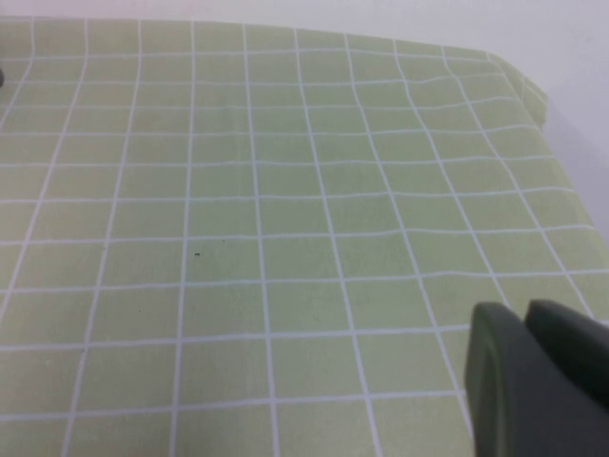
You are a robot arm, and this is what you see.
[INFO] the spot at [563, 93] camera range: 616 mm.
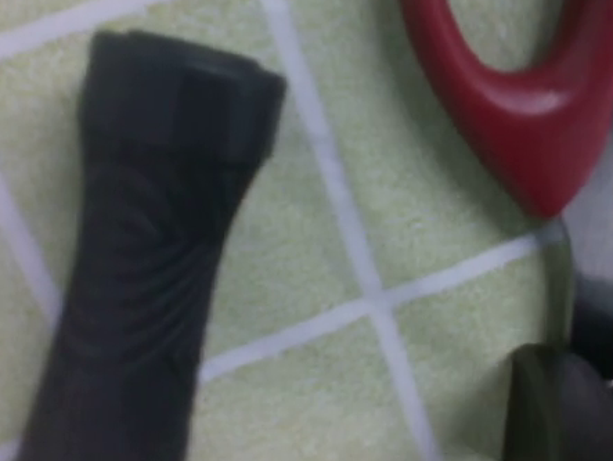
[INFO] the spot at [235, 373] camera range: 113 mm.
